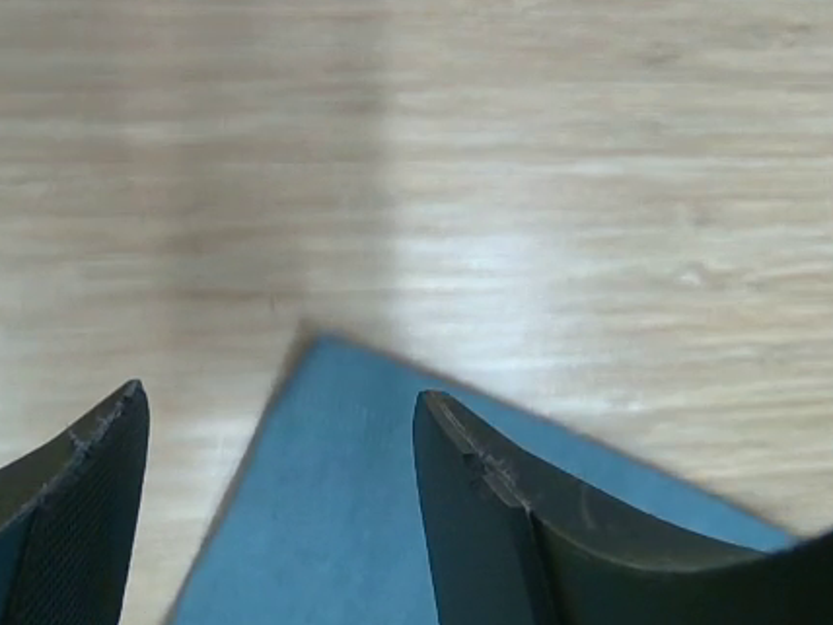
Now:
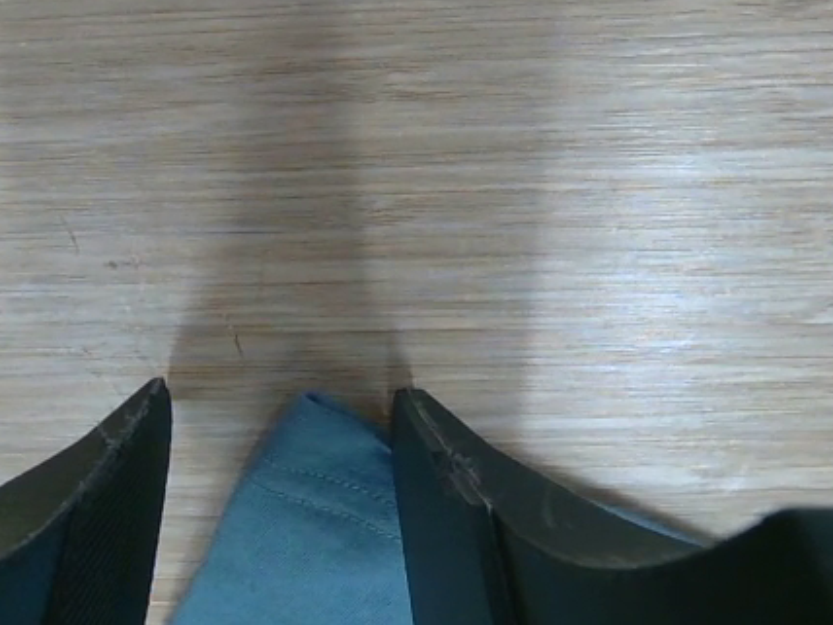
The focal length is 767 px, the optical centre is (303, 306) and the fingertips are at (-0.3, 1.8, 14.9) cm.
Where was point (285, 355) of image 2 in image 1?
[310, 314]
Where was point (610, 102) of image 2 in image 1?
[545, 118]
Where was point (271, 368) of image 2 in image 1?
[298, 326]
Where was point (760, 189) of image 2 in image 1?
[644, 184]
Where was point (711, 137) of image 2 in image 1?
[611, 145]
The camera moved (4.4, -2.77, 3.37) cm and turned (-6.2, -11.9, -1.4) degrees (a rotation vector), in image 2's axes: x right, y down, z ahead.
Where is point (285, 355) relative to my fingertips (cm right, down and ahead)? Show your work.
In image 1: (310, 314)
Lens distortion: small
With the camera's turn undone = (310, 314) rotated by (6.2, 11.9, 1.4) degrees = (473, 232)
Shift in x = 473 − 285 = 188 px
Pixels from centre = 473 − 303 = 170 px
Depth = (focal length × move right − pixels from centre × move ahead) / shift = (767 × 4.4 − 170 × 3.37) / 188 = (3374.8 − 572.9) / 188 = 2801.9 / 188 = 14.9 cm
Right of the camera = (x − centre x) × depth / focal length = (285 − 303) × 14.9 / 767 = -0.3 cm
Down from the camera = (y − centre y) × depth / focal length = (355 − 306) × 14.9 / 767 = 1.0 cm
Offset = (right, down, depth) − fingertips = (-0.3, 1.0, 14.9) − (-0.3, 1.8, 14.9) = (0.0, -0.8, 0.0) cm
If I closed now, would that point be between the fingertips? maybe
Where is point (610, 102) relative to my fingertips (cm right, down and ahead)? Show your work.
In image 1: (545, 118)
Lens distortion: small
With the camera's turn undone = (545, 118) rotated by (6.2, 11.9, 1.4) degrees = (755, 13)
Shift in x = 755 − 610 = 145 px
Pixels from centre = 755 − 303 = 452 px
Depth = (focal length × move right − pixels from centre × move ahead) / shift = (767 × 4.4 − 452 × 3.37) / 145 = (3374.8 − 1523.24) / 145 = 1851.56 / 145 = 12.8 cm
Right of the camera = (x − centre x) × depth / focal length = (610 − 303) × 12.8 / 767 = 5.1 cm
Down from the camera = (y − centre y) × depth / focal length = (102 − 306) × 12.8 / 767 = -3.4 cm
Offset = (right, down, depth) − fingertips = (5.1, -3.4, 12.8) − (-0.3, 1.8, 14.9) = (5.4, -5.2, -2.1) cm
If I closed now, would that point be between the fingertips? no
